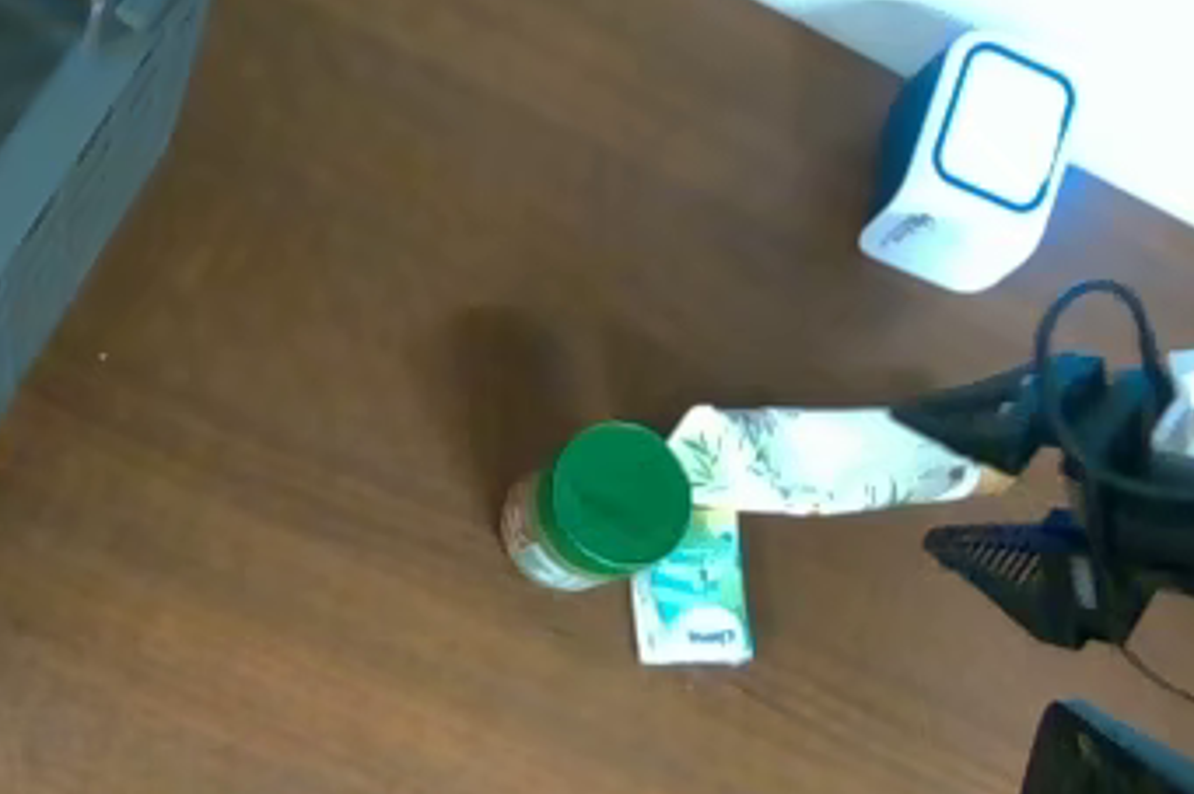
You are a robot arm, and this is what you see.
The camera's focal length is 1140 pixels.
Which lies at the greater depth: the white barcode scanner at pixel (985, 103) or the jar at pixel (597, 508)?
The white barcode scanner.
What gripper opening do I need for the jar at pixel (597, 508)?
That'd be about 2.3 in.
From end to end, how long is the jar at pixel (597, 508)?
3.7 in, roughly.
